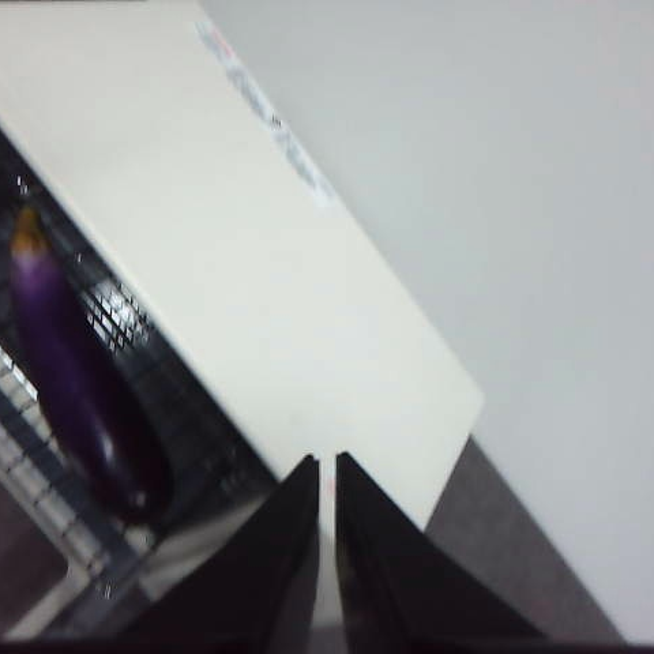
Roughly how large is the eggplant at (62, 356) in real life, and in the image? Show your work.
True size ≈ 17.2 cm
Endpoints: (11, 260), (151, 519)
Apparent size = sqrt((151 - 11)^2 + (519 - 260)^2) = 294 px
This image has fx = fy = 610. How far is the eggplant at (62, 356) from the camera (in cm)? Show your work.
Distance = focal length * true size / apparent size = 610 * 17.2 / 294 = 35.7 cm
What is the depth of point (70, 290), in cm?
36.2
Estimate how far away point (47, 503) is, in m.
0.409
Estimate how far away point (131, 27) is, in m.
0.351
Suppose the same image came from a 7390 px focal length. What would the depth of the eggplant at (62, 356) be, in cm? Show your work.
Distance = focal length * true size / apparent size = 7390 * 17.2 / 294 = 432.3 cm
